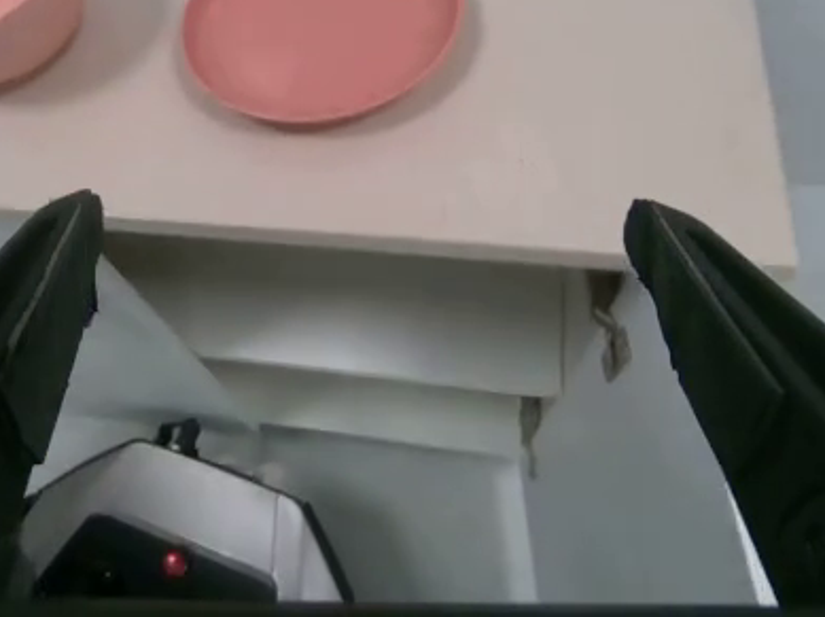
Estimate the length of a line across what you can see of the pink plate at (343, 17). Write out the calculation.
Actual size ≈ 17.4 cm
Endpoints: (181, 34), (464, 6)
Size in pixels = √((464 − 181)² + (34 − 6)²) = 284 px
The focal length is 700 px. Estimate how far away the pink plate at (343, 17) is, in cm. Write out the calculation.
Distance from the camera = focal length × actual size / size in pixels = 700 × 17.4 / 284 = 42.9 cm
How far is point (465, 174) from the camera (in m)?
0.37
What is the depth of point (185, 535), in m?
0.97
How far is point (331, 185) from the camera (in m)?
0.38
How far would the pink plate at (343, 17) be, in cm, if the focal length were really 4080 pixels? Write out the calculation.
Distance from the camera = focal length × actual size / size in pixels = 4080 × 17.4 / 284 = 250.0 cm
